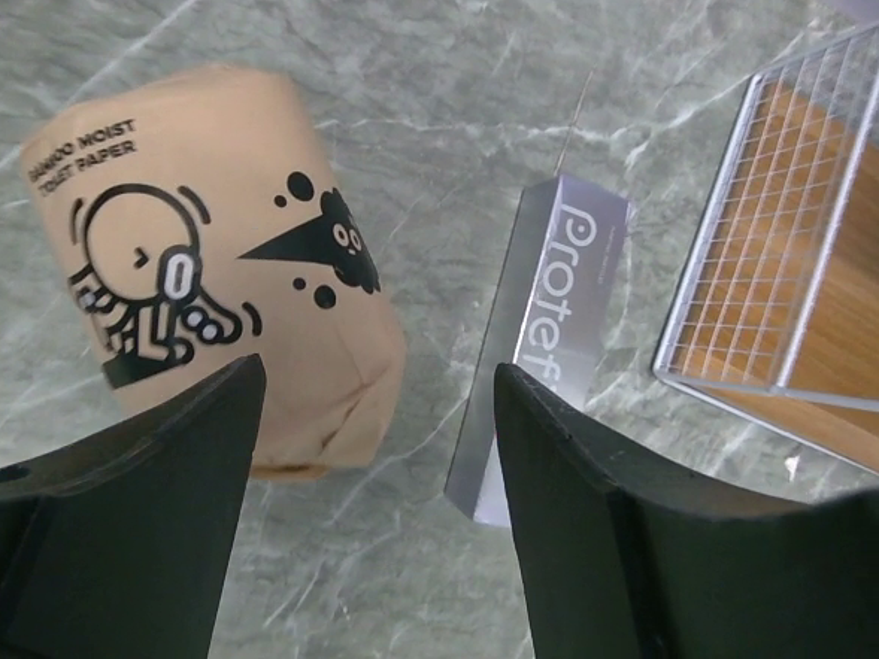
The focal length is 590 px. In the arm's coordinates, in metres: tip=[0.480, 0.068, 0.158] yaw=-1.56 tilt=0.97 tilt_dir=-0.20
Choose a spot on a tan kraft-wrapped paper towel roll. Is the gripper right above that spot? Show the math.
Tan kraft-wrapped paper towel roll: at (203, 233)
Spot straight below the gripper: (347, 367)
Error right in the picture ≈ -0.044 m
Error up in the picture ≈ 0.037 m
Picture right, in the arm's axes = (cos(yaw), sin(yaw)) = (cos(-1.56), sin(-1.56)) = (0.011, -1.000)
Picture up, in the arm's axes = (-sin(yaw), cos(yaw)) = (1.000, 0.011)
Move = error right × picture right + error up × picture up = -0.044 × (0.011, -1.000) + 0.037 × (1.000, 0.011) = (0.037, 0.044) m
Goal = tip + move = (0.480, 0.068) + (0.037, 0.044) = (0.517, 0.112) m
Length of the move = √(0.037² + 0.044²) = 0.057 m
Lined up (within 0.02 m)? 0.057 ≥ 0.02, so no
